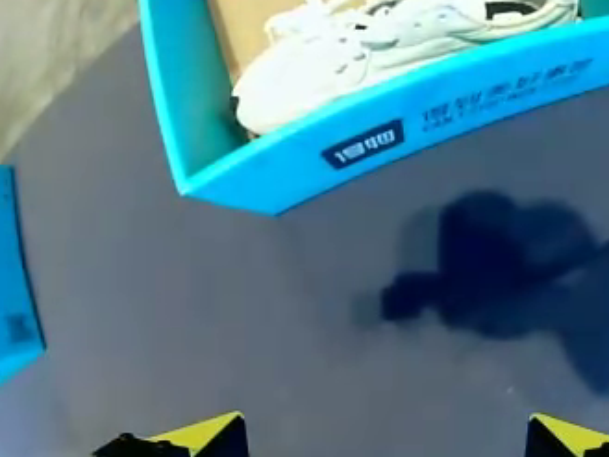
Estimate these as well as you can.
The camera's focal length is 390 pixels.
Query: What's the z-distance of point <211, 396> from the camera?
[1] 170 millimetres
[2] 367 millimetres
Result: 2
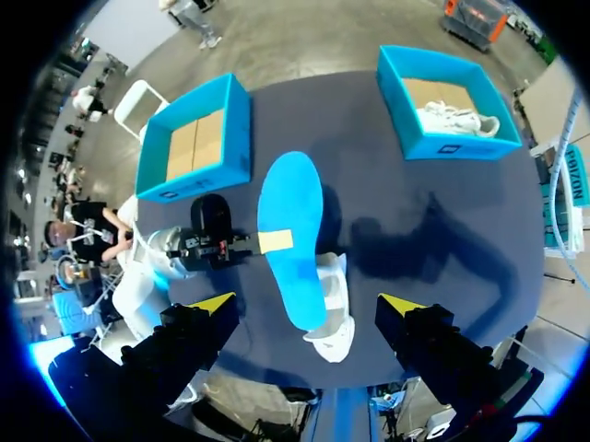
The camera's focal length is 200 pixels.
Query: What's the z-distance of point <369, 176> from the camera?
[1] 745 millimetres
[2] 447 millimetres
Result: 2
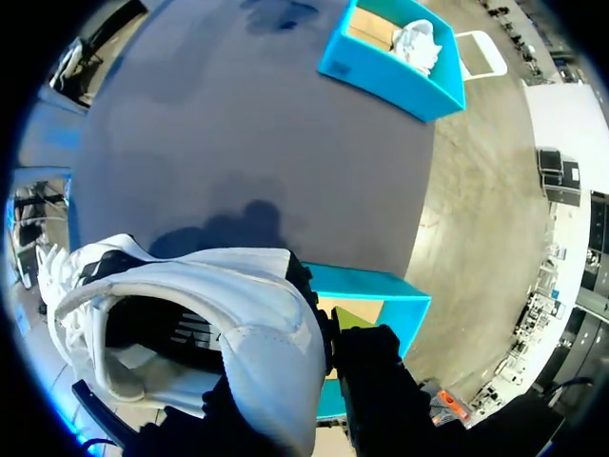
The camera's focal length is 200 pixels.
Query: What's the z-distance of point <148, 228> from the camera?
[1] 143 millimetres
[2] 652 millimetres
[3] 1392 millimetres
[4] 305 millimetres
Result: 4
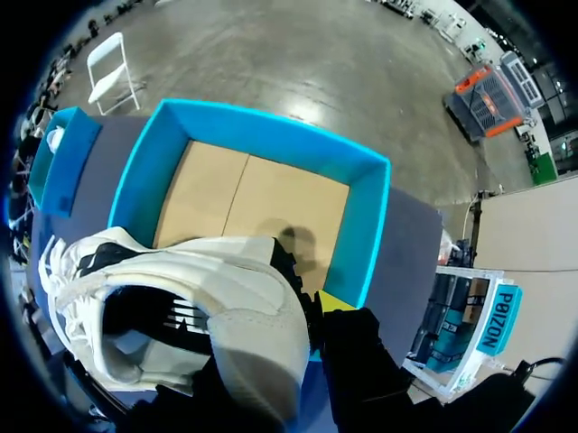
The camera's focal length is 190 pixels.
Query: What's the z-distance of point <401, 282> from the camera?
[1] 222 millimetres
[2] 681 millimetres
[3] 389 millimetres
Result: 3
